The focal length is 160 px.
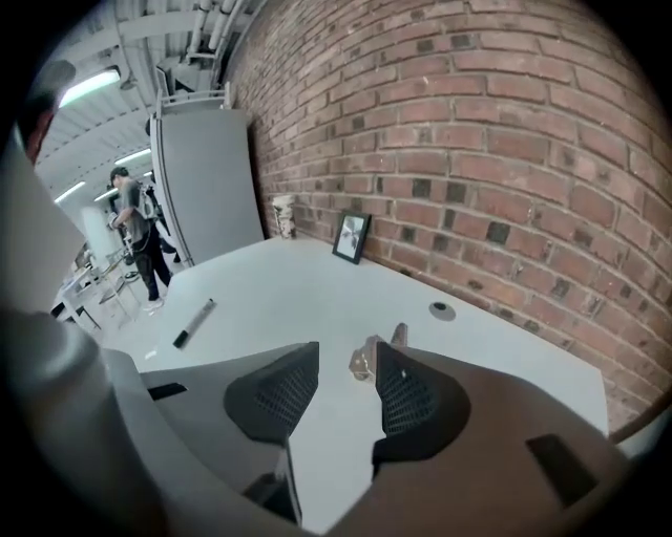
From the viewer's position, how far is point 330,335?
10.30 inches

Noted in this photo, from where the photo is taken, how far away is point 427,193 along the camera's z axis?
301 millimetres

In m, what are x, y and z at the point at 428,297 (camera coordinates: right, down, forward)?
(0.194, 0.070, 0.333)

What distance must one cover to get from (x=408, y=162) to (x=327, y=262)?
34.8cm

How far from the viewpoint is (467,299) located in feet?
1.03

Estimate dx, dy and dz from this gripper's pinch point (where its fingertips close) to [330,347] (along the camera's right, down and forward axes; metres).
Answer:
(-0.014, 0.078, 0.134)

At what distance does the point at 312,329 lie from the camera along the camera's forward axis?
0.27m

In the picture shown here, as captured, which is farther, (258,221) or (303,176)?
(258,221)

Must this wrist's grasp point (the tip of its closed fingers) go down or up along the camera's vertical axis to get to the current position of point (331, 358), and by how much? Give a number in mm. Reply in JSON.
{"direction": "down", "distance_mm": 88}

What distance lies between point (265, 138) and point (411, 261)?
0.96 m

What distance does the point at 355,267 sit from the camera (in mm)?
454

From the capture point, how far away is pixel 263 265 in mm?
481

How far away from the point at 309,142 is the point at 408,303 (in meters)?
0.61

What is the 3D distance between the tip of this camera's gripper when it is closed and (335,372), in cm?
13.9

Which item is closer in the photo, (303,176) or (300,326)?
(300,326)

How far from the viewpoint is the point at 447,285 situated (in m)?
0.34

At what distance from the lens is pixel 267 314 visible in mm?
304

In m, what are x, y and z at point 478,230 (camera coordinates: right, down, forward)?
(0.266, -0.072, 0.254)

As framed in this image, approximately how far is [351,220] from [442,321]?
35.9cm

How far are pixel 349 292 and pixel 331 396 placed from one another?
22.3 cm

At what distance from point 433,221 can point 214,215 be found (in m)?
1.04

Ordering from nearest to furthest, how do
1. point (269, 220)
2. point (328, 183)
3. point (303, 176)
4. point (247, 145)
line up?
point (328, 183), point (303, 176), point (247, 145), point (269, 220)

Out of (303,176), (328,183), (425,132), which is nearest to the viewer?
(425,132)

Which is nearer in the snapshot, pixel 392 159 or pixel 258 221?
pixel 392 159

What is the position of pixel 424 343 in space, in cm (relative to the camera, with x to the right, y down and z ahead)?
(13.7, 12.9, 23.5)

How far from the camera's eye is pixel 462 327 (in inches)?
9.95

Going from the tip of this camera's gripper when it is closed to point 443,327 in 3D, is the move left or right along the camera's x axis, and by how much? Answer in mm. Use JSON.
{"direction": "right", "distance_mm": 195}
